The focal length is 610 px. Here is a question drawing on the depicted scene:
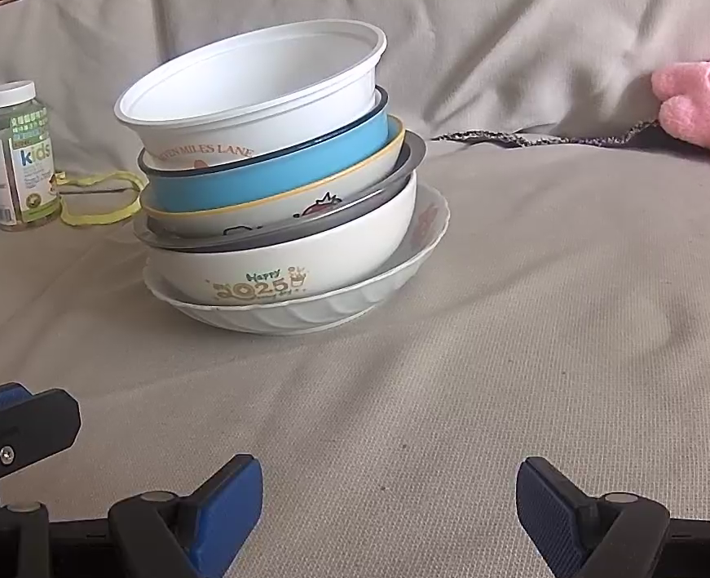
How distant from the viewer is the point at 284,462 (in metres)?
0.25

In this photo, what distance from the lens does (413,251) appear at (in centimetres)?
33.2

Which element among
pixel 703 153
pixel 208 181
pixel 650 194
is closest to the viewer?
pixel 208 181

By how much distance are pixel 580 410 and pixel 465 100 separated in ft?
1.45

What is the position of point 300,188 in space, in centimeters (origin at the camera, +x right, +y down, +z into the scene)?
(-2.5, -4.6, 27.5)

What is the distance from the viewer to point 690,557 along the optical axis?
0.08 metres

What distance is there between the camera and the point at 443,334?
1.001 ft

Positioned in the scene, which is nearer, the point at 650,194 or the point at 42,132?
the point at 650,194

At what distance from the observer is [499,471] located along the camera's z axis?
0.742 feet

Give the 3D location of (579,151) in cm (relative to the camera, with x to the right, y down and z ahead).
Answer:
(21.4, -13.4, 54.7)

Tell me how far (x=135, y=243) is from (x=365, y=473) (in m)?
0.34

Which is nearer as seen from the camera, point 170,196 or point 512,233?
point 170,196

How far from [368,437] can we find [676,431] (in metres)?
0.13

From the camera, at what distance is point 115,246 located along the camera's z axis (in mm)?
517

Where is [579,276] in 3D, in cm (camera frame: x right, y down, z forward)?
(13.0, -0.8, 33.7)

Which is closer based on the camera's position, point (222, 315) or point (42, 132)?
point (222, 315)

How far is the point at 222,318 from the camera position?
31.1 cm

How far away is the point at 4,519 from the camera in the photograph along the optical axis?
3.07 inches

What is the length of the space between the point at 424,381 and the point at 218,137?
14.5 centimetres

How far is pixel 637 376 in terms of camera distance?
0.26m

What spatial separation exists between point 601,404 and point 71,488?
24.1cm

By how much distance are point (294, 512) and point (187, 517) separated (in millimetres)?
137

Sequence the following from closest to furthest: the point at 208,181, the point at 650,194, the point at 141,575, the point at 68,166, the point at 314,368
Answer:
the point at 141,575 < the point at 208,181 < the point at 314,368 < the point at 650,194 < the point at 68,166
